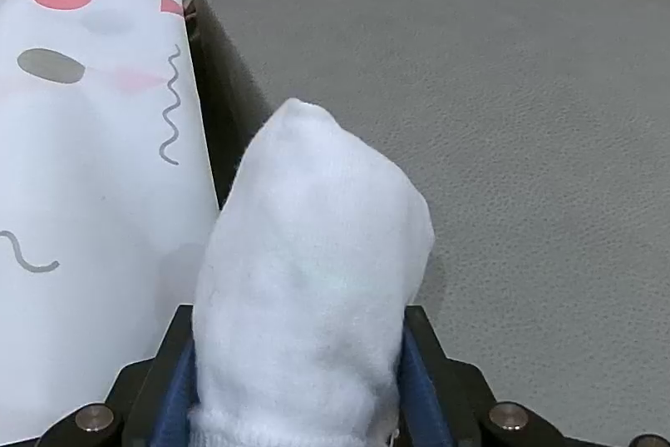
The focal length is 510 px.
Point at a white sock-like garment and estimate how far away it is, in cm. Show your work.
Pixel: (322, 237)
Edge pixels: (195, 308), (400, 349)
Span in the image = √((400 − 195)² + (349 − 308)²) = 209 px
Actual span ≈ 4.3 cm
Depth = focal length × actual span ÷ span in the image = 510 × 4.3 ÷ 209 = 10.5 cm
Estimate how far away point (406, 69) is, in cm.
23.5
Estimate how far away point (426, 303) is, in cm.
14.5
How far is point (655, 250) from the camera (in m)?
0.148
